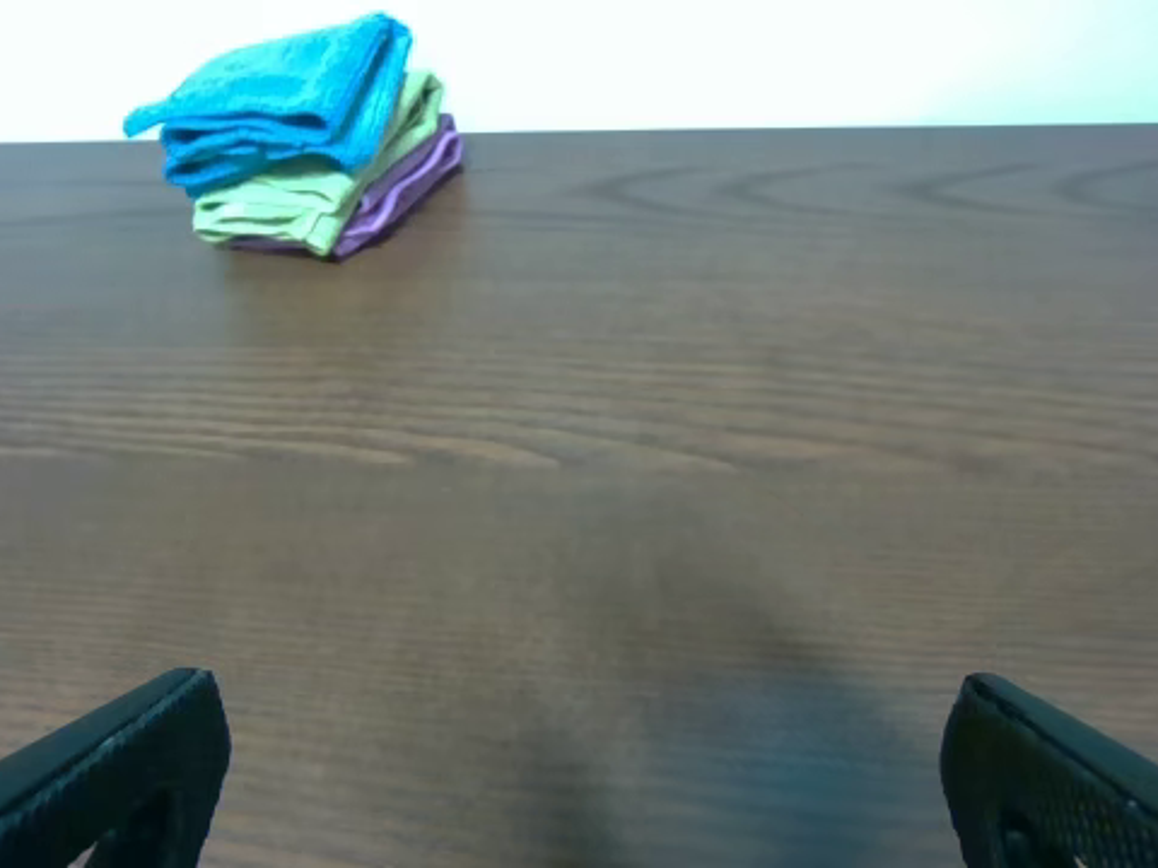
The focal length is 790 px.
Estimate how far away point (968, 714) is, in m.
0.090
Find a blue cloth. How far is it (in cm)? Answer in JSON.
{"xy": [285, 100], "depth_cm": 40.9}
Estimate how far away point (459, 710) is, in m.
0.248
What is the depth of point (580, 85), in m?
0.595
